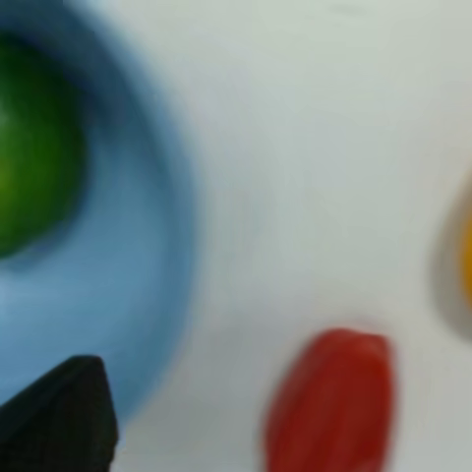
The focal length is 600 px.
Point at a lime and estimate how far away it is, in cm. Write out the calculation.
Pixel: (42, 143)
Edge pixels: (42, 55), (42, 233)
Apparent span = 233 - 55 = 178 px
Actual span ≈ 9.0 cm
Depth = focal length * actual span / apparent span = 600 * 9.0 / 178 = 30.3 cm
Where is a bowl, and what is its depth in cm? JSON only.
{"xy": [99, 287], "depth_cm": 32.8}
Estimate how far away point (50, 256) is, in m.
0.33
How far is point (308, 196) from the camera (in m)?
0.32
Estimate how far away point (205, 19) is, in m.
0.30
